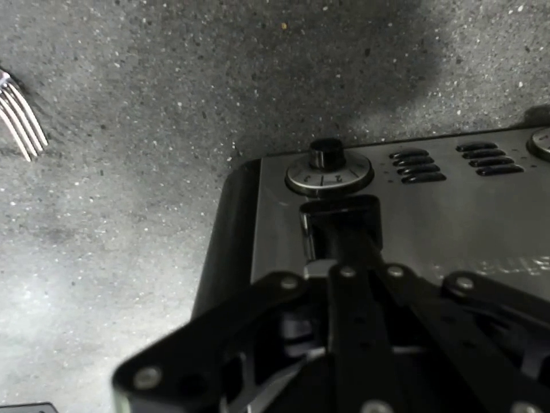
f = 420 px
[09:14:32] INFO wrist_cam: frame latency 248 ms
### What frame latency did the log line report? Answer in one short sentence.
The reported frame latency was 248 ms.

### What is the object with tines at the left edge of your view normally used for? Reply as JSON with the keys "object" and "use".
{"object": "fork", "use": "picking up and eating food"}

### What is the distance between the spot at (162, 186) and the spot at (341, 213), measured point to point?
16.7 centimetres

### What's the distance to the spot at (516, 238) from the camera position?
18.6 centimetres

### depth check: the spot at (534, 368) beyond the spot at (146, 312)?
No

### What's the camera depth reading for the spot at (341, 213)?
16.8 centimetres

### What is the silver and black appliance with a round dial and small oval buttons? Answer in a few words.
A toaster.

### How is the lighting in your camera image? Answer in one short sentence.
The scene is rather dim, with a brighter patch on the counter at the lower left.

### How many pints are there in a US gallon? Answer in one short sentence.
There are 8 pints in a US gallon.

